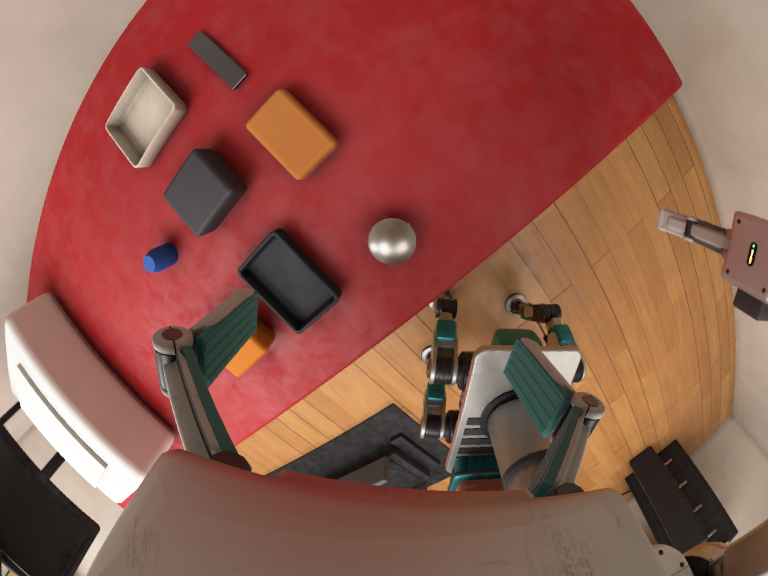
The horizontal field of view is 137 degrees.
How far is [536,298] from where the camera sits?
1248 millimetres

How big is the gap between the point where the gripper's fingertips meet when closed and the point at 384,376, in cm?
130.2

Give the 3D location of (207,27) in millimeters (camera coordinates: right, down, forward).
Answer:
(-260, -384, 309)

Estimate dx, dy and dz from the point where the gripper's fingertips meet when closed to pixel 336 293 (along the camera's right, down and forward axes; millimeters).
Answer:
(-65, -19, 253)

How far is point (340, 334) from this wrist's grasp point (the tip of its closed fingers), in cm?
31.6

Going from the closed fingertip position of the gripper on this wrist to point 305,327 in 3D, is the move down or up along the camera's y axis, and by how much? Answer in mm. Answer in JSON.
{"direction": "down", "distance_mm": 30}

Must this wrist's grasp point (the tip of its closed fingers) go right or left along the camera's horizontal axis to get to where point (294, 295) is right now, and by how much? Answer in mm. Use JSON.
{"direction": "left", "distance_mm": 131}

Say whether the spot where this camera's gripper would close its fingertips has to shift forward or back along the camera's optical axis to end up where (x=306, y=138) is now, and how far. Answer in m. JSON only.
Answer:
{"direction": "forward", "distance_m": 0.178}

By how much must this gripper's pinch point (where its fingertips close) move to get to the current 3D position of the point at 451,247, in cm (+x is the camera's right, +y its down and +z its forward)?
(8.9, -8.0, 25.0)

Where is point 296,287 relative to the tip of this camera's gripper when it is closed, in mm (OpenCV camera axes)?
(-127, -27, 274)

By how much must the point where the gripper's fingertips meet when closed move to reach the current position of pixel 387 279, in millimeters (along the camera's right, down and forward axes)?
(3, -38, 270)

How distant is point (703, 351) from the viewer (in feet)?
4.344

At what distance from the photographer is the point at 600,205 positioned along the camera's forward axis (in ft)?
3.565

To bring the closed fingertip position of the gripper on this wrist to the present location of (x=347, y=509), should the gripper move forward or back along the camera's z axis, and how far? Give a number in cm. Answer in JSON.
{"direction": "back", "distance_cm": 12.9}

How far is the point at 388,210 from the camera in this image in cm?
40.6

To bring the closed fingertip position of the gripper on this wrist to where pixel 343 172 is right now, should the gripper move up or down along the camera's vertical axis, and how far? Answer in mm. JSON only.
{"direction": "up", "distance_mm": 174}

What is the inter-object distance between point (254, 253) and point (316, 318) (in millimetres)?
124

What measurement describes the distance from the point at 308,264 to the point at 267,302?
0.281ft

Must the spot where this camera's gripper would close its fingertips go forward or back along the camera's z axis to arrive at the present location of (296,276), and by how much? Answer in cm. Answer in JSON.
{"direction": "forward", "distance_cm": 26.8}

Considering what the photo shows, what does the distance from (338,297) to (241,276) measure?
142 millimetres
